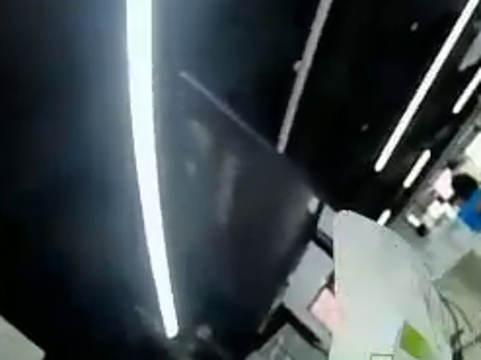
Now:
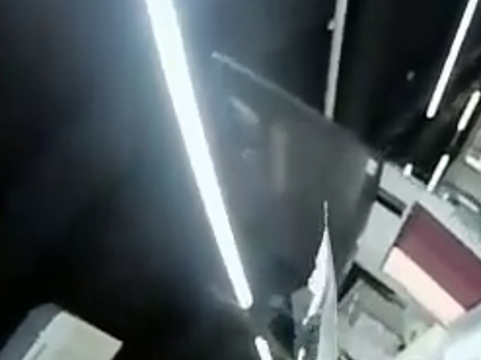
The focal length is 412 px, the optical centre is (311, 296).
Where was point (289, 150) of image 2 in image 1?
[236, 178]
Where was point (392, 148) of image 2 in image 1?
[335, 196]
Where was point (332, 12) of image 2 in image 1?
[300, 53]
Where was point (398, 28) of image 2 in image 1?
[361, 78]
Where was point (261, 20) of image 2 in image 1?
[232, 50]
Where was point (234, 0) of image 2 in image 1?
[210, 26]
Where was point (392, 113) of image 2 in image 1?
[340, 162]
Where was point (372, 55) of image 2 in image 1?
[332, 101]
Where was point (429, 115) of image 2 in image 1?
[376, 169]
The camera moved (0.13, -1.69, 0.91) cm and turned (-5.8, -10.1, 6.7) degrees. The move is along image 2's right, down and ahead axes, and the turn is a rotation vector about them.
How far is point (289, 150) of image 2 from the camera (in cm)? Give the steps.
Match in image 1: (236, 178)
Lens distortion: too large to triangulate
Estimated depth ≈ 69.7 cm
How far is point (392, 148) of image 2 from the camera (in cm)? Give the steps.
Match in image 1: (335, 196)
Lens distortion: too large to triangulate
Estimated depth ≈ 507.8 cm
